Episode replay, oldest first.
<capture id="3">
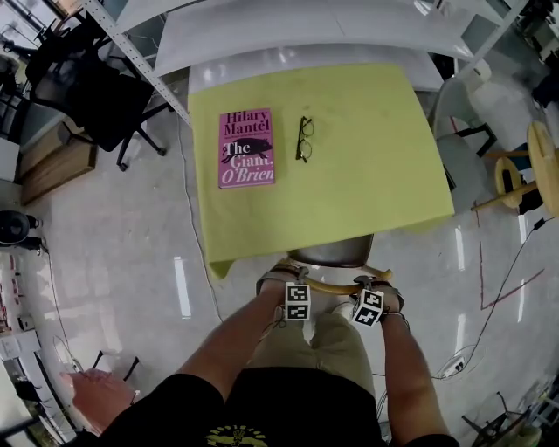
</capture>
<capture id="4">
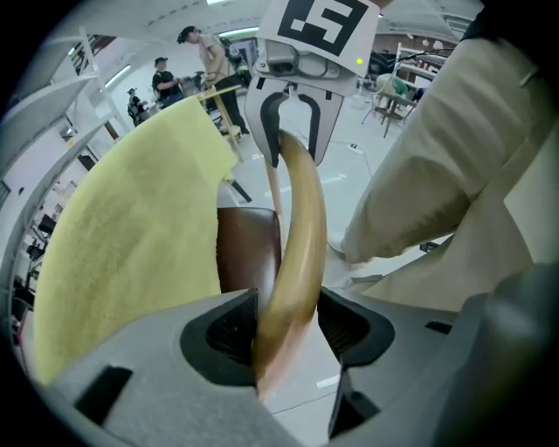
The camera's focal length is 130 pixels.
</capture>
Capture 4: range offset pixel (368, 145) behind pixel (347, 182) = 30.1 centimetres
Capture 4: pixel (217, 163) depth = 36.9 centimetres
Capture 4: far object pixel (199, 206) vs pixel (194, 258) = Pixel (199, 206)
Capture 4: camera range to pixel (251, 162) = 126.4 centimetres
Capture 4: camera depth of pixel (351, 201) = 95.2 centimetres
